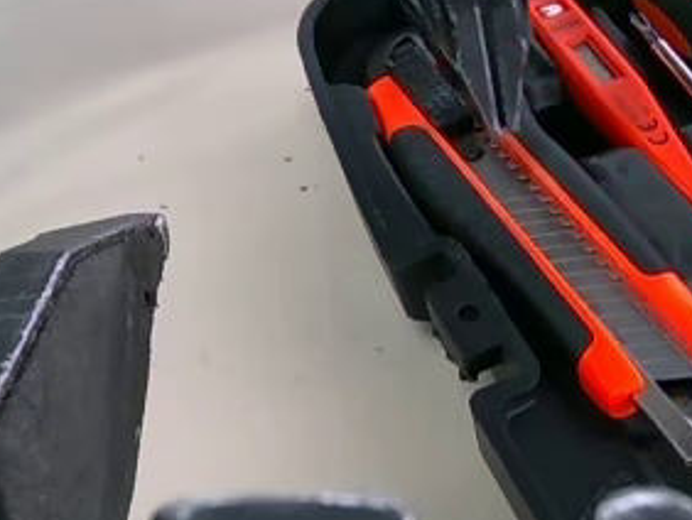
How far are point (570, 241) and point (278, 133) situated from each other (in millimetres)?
102

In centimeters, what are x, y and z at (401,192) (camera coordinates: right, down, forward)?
(1.4, -1.6, 23.2)

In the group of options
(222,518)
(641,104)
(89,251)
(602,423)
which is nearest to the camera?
(222,518)

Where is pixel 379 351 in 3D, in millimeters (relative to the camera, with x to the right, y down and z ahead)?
(9, 22, 239)

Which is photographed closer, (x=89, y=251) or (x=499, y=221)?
(x=89, y=251)

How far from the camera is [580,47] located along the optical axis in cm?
26.2

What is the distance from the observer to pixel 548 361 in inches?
8.07

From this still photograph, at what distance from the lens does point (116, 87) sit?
300 mm

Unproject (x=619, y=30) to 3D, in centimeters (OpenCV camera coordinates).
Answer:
(8.0, -6.7, 27.6)

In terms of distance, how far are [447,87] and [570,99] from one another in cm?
3.5

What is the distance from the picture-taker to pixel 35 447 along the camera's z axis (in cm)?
6.8

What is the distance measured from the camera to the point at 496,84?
0.751 feet

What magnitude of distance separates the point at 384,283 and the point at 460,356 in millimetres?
50

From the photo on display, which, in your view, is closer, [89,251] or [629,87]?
[89,251]

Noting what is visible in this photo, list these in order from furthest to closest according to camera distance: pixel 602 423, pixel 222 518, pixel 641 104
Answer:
pixel 641 104 → pixel 602 423 → pixel 222 518

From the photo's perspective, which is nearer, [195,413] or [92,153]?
[195,413]

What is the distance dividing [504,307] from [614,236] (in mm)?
29

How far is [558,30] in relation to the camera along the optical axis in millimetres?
265

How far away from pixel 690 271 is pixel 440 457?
70 millimetres

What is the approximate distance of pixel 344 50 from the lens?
0.275 metres

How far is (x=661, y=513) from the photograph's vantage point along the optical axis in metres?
0.052

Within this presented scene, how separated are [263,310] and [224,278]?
15 mm

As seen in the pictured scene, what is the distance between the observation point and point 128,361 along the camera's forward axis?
93 mm
